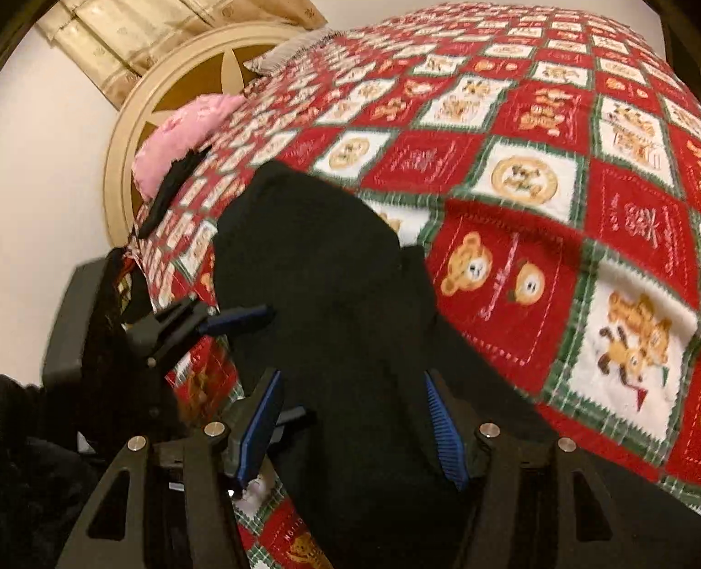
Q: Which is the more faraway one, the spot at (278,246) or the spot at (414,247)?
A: the spot at (278,246)
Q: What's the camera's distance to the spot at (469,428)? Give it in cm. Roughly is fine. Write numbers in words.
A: seven centimetres
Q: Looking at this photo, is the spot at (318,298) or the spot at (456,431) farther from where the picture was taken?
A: the spot at (318,298)
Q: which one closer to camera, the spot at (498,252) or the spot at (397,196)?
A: the spot at (498,252)
